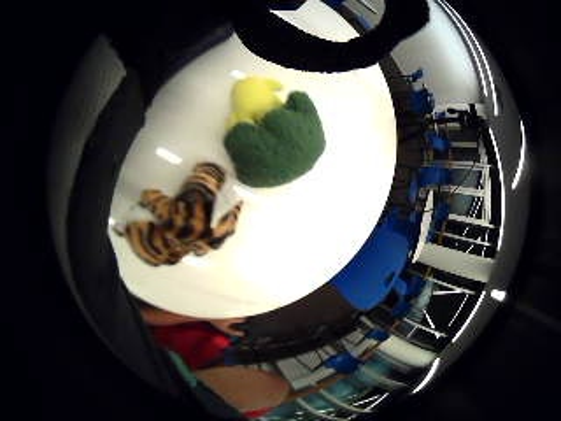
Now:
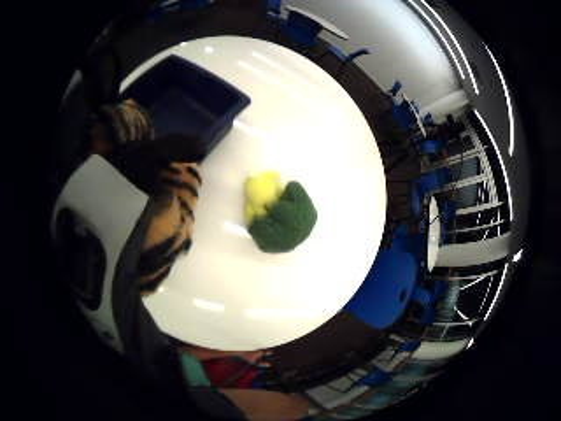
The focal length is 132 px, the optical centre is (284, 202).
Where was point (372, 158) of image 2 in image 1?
[387, 118]
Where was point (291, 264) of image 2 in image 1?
[281, 205]
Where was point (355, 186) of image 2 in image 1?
[368, 136]
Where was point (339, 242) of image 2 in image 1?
[343, 194]
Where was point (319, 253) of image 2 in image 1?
[319, 201]
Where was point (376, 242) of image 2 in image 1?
[379, 209]
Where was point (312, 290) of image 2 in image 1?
[303, 248]
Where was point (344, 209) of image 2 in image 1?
[354, 156]
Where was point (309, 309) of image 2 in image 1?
[296, 273]
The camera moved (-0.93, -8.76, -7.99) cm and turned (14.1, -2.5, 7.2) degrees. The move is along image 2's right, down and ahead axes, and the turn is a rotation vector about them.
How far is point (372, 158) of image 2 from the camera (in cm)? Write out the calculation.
In image 1: (387, 118)
Lens distortion: too large to triangulate
Estimated depth ≈ 53.3 cm
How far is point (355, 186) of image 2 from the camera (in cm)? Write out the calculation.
In image 1: (368, 136)
Lens distortion: too large to triangulate
Estimated depth ≈ 44.0 cm
